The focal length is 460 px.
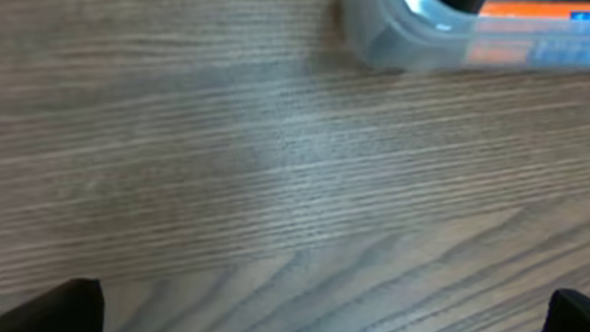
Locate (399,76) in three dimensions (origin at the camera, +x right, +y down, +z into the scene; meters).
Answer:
(0.052, -0.045, 0.225)

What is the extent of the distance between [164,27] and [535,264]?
0.716ft

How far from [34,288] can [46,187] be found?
44 mm

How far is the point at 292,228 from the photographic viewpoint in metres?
0.221

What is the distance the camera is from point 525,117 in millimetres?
233

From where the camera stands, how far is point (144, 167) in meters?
0.213

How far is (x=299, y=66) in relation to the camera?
22.0cm

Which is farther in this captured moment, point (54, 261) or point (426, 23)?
point (54, 261)

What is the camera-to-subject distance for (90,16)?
0.209 metres

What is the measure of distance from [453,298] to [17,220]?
0.205 meters

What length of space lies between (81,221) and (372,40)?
0.504 feet

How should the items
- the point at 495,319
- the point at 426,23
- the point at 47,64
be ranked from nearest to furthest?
the point at 426,23, the point at 47,64, the point at 495,319

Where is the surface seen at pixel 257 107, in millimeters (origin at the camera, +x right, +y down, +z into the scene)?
(-17, -28, 218)

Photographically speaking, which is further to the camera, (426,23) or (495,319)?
(495,319)

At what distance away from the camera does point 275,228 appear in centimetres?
22.0

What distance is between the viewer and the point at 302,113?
220 millimetres

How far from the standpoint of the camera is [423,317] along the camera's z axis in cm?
22.9

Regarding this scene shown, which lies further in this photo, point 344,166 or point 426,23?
point 344,166

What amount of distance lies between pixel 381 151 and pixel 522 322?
11.6cm

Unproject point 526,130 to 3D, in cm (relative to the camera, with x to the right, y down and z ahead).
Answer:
(12.1, -1.9, 23.4)

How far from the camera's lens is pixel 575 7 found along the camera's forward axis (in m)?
0.203

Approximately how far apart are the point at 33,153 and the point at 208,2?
0.102 metres

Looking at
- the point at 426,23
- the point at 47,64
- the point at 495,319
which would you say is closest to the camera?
the point at 426,23
